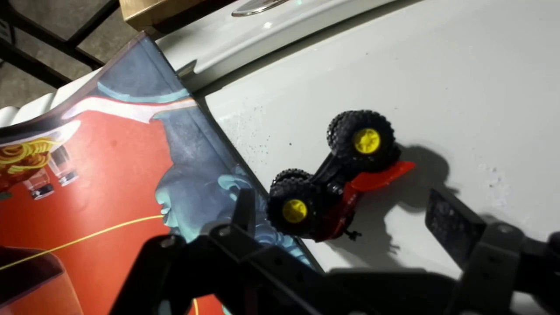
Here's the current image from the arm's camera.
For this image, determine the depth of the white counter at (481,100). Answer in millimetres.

Approximately 200 millimetres.

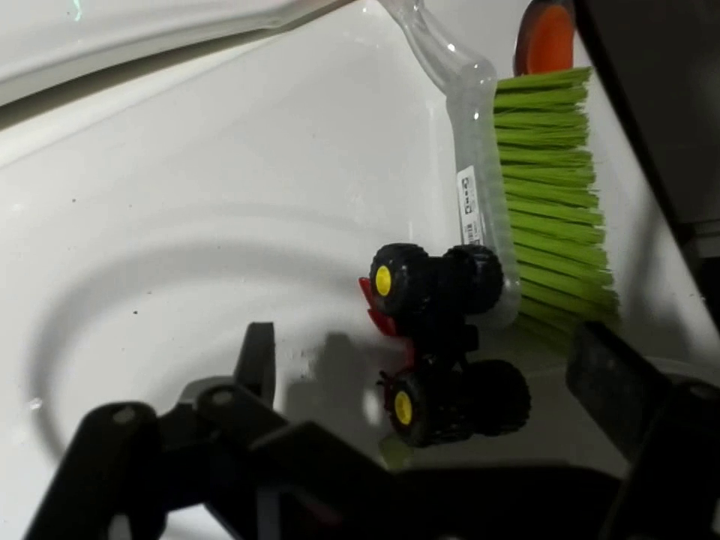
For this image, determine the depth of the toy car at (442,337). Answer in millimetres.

Approximately 233 millimetres.

